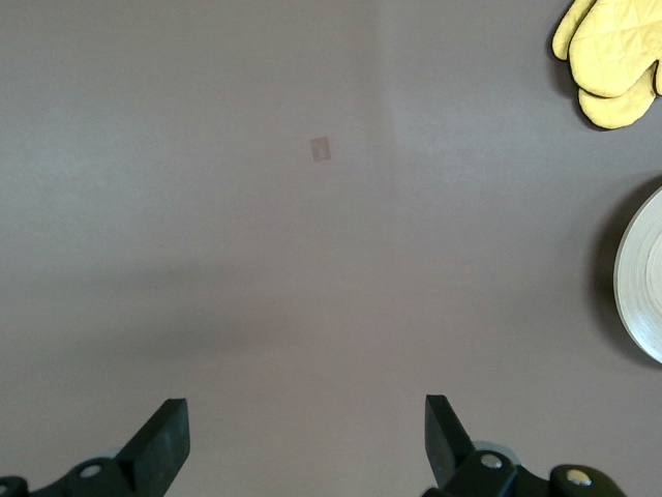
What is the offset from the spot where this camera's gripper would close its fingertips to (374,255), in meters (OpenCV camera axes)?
(0.067, -0.059, 0.393)

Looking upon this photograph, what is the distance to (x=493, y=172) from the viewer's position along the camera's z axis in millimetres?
548

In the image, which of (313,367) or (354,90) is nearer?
(354,90)

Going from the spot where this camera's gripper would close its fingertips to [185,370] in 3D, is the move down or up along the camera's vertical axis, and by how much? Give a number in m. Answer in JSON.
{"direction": "down", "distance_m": 0.105}

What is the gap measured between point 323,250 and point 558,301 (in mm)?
347

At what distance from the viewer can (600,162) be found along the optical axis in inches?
21.68

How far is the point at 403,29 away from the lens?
1.705ft

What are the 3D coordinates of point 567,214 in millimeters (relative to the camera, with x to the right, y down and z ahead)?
(328, -54, 559)

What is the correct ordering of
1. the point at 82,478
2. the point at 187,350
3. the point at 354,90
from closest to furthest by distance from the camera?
the point at 82,478, the point at 354,90, the point at 187,350

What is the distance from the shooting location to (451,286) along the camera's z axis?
0.57 metres

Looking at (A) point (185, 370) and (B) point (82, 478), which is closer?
(B) point (82, 478)

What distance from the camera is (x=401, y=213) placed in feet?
1.81

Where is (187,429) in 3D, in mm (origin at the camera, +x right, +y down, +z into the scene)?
(-57, 68, 154)

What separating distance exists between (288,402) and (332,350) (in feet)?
0.33

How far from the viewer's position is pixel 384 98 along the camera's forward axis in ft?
1.74

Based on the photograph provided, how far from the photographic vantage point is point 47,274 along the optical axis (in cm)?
54.7

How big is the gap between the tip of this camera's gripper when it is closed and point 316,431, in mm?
470

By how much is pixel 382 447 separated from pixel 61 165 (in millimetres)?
600

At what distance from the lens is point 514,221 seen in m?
0.56

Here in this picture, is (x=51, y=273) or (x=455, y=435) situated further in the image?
(x=51, y=273)

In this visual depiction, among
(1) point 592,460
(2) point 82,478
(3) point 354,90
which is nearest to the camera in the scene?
(2) point 82,478

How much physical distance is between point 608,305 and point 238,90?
0.60 metres

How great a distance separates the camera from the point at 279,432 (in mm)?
588

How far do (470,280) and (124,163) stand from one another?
49.9 cm

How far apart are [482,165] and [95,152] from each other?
0.52 m

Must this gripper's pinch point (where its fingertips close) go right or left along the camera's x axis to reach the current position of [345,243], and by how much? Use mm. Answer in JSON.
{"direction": "right", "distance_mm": 27}

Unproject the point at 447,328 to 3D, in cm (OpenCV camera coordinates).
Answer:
(16.3, 10.9, 57.5)
